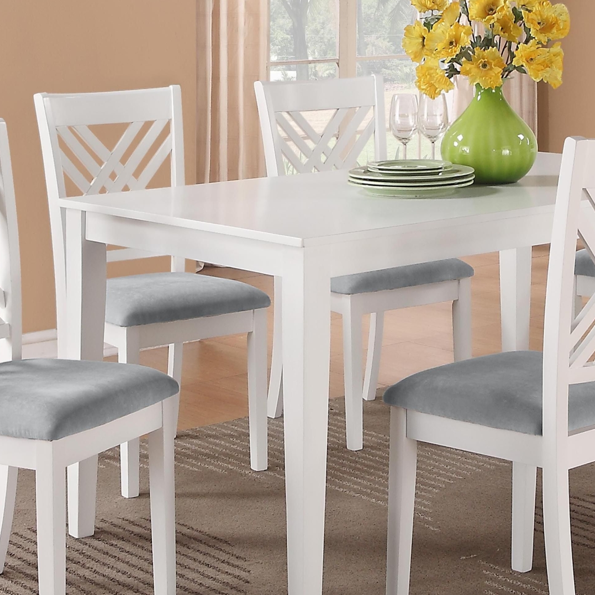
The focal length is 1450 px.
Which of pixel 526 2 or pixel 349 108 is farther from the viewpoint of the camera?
pixel 349 108

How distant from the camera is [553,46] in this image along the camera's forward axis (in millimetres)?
3105

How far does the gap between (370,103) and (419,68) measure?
1.11 metres

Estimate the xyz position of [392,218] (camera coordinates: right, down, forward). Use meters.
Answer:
(0.18, -0.15, 2.76)

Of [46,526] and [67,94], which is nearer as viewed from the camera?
[46,526]

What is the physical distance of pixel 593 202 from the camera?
2.41 m

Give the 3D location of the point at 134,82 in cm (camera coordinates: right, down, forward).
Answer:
(-56, -74, 498)

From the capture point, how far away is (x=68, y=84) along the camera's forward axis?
15.9 feet

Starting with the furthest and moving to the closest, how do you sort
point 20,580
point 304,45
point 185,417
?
point 304,45, point 185,417, point 20,580

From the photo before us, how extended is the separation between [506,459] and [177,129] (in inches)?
58.5

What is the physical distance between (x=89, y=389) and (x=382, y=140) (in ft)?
5.84

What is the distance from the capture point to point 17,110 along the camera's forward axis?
186 inches

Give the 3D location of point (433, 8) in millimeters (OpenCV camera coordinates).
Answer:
(291, -620, 3085)

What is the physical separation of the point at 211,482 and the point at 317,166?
969 mm

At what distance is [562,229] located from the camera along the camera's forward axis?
2406 millimetres

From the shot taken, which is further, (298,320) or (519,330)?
(519,330)

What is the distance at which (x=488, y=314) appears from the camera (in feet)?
18.0

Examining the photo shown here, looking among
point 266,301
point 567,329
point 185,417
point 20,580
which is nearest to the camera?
point 567,329

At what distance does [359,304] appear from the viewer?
368 cm

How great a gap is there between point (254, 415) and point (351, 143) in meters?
0.91

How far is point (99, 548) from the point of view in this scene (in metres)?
3.20

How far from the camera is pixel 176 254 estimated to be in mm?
2887

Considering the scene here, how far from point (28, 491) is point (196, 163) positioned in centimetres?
228
